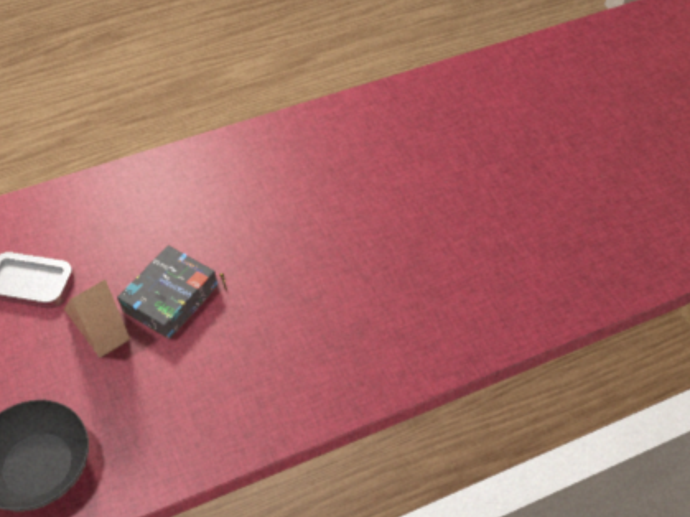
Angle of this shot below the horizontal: 53 deg
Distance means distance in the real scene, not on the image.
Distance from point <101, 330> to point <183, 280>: 12 cm
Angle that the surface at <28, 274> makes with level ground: 2 deg
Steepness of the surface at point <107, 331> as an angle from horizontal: 90 deg
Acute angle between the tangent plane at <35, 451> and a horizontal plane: 0 deg
